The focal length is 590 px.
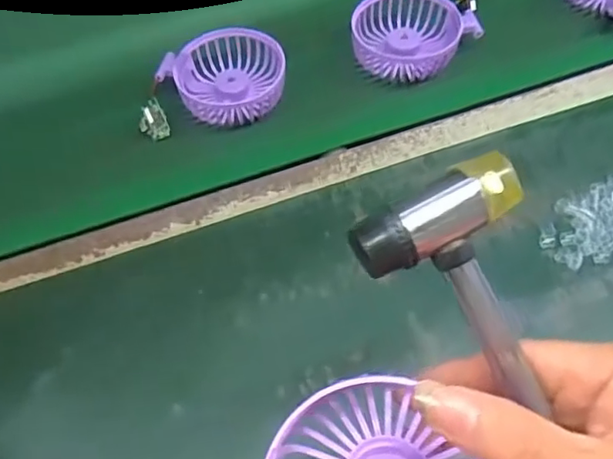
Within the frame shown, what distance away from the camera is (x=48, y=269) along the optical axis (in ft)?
1.285

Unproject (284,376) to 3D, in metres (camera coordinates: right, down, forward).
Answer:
(-0.013, 0.088, 0.352)

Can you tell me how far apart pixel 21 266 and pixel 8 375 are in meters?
0.080

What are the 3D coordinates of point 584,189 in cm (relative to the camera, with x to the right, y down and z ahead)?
(19.0, -2.8, 41.7)

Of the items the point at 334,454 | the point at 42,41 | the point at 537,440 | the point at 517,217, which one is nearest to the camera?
the point at 537,440

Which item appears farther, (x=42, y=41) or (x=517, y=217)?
(x=42, y=41)

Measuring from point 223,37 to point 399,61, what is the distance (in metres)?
0.147

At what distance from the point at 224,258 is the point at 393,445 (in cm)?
19.9

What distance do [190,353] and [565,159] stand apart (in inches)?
11.74

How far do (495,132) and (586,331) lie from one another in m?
0.160

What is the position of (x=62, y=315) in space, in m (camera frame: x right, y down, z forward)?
(-0.159, 0.056, 0.371)

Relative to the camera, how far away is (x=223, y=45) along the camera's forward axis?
489 millimetres

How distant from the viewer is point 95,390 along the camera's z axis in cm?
34.3

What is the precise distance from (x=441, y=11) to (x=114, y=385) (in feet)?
1.288

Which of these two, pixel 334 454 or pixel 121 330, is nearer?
pixel 334 454

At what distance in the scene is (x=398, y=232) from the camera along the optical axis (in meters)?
0.201

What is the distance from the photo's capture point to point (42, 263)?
0.396 metres

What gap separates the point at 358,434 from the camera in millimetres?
238

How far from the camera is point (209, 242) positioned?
0.408m

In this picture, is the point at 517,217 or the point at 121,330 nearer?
the point at 121,330

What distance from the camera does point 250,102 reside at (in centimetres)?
46.5

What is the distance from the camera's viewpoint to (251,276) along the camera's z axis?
0.389 m

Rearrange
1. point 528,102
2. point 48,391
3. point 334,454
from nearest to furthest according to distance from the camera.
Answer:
point 334,454 < point 48,391 < point 528,102
